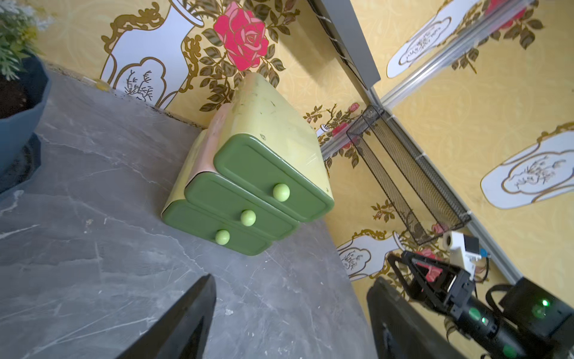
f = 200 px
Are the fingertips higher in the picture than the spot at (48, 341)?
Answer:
yes
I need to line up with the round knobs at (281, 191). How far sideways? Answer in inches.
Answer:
left: 0.4 inches
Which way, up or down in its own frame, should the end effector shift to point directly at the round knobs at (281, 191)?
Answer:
down
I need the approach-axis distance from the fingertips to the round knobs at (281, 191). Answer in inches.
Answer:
6.8 inches
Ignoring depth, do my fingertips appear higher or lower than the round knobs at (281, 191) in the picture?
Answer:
lower
